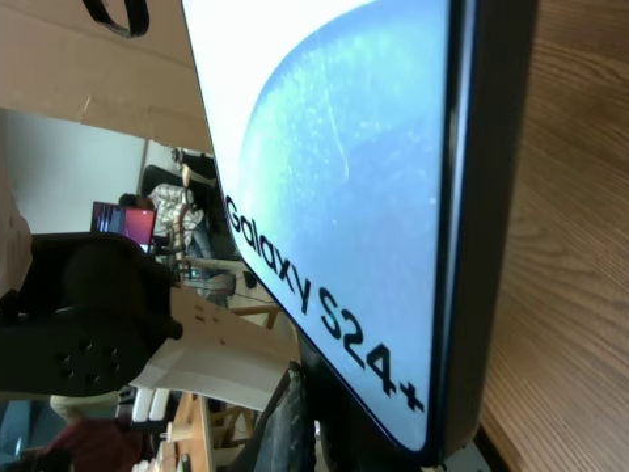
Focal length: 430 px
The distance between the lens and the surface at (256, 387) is 0.337 m.
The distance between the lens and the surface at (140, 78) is 0.734 m.
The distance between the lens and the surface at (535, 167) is 0.424 m.
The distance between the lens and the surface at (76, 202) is 3.909 m.
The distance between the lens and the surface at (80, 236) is 0.300 m.
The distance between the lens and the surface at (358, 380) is 0.062 m.
